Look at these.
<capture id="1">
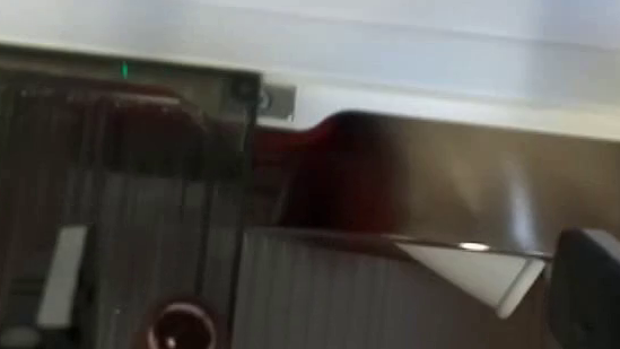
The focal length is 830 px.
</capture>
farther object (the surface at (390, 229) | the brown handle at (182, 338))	The surface at (390, 229)
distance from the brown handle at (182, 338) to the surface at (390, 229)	15 cm
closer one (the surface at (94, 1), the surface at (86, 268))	The surface at (86, 268)
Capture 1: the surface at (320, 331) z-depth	48 cm
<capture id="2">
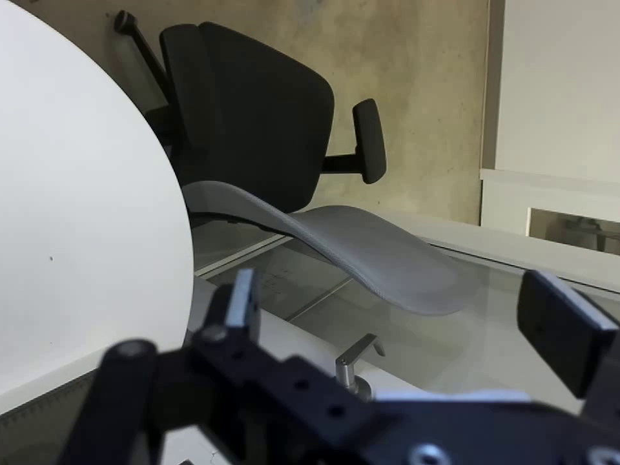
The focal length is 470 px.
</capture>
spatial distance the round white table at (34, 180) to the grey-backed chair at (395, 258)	65 cm
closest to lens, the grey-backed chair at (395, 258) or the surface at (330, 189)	The grey-backed chair at (395, 258)
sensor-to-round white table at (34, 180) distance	66 cm
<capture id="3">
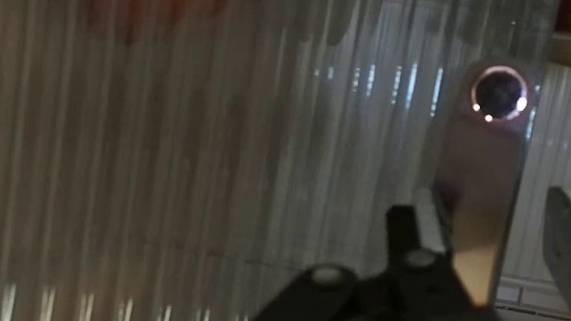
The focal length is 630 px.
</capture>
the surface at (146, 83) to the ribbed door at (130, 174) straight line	3 cm
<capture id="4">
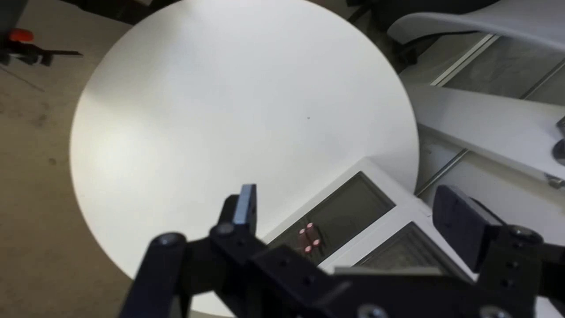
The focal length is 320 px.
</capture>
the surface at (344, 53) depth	79 cm
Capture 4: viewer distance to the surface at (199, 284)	11 cm
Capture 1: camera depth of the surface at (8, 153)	20 cm
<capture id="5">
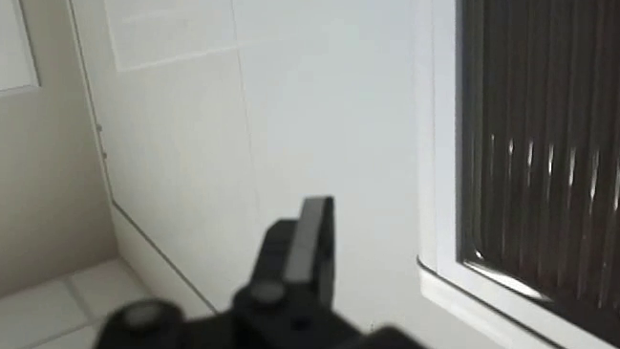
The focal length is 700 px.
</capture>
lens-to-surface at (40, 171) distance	230 cm
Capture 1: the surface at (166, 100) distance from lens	20 cm
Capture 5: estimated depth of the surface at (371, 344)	10 cm
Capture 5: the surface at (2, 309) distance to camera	231 cm
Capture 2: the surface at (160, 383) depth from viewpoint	10 cm
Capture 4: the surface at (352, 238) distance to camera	66 cm
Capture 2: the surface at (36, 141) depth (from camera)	65 cm
